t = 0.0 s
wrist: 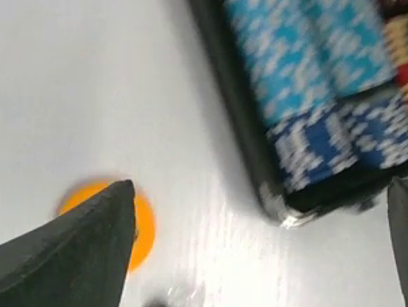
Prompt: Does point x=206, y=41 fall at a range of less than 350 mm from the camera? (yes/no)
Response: yes

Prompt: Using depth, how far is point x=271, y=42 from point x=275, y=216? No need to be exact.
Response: about 87 mm

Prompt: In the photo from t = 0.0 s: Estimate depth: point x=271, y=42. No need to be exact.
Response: about 254 mm

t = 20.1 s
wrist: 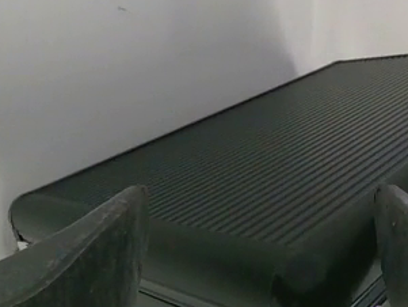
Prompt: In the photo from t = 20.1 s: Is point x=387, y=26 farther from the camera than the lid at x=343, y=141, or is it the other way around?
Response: point x=387, y=26

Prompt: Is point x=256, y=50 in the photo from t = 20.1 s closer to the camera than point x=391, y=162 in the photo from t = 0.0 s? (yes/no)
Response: no

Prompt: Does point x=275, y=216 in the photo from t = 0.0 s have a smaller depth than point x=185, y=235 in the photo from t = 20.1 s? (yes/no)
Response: no

